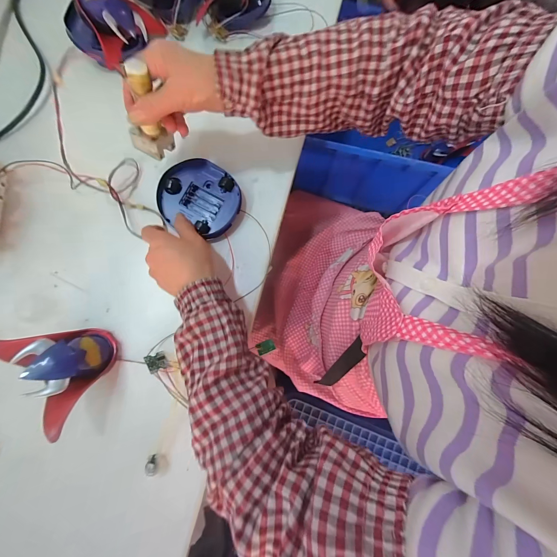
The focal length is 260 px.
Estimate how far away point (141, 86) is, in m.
0.28
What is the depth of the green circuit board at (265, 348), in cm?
35.5
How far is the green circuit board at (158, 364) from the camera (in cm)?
33.1
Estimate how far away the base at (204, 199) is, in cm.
36.3
